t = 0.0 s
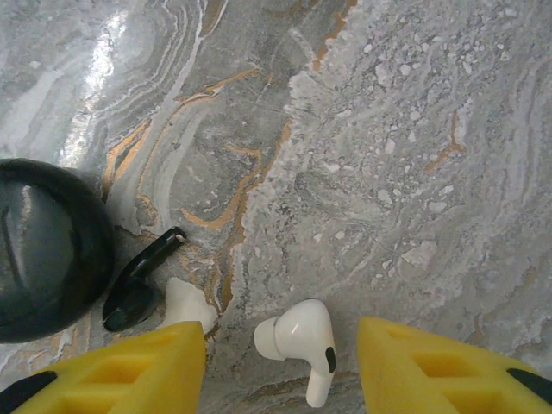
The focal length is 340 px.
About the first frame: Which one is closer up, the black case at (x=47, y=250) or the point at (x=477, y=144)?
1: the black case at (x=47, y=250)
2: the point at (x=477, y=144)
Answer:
1: the black case at (x=47, y=250)
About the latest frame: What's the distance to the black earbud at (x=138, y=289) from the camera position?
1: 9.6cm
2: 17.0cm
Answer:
1: 9.6cm
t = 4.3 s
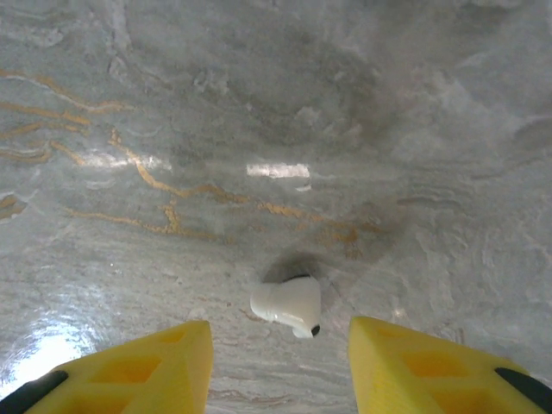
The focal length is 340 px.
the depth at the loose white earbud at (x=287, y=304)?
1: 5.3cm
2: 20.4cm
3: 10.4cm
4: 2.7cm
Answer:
3: 10.4cm
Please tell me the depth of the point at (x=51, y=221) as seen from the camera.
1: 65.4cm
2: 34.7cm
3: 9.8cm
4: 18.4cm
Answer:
3: 9.8cm
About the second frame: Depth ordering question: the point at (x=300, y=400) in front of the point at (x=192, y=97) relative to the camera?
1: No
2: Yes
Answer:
1: No
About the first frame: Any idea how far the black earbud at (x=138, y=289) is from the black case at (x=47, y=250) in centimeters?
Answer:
2.5cm
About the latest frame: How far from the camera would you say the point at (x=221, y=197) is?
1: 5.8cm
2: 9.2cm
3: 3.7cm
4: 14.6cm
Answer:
2: 9.2cm
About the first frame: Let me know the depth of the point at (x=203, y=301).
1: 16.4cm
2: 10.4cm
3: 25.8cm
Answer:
2: 10.4cm
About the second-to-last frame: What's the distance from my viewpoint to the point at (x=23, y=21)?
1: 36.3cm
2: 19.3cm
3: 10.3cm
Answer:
3: 10.3cm
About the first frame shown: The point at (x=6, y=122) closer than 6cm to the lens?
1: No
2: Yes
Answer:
1: No
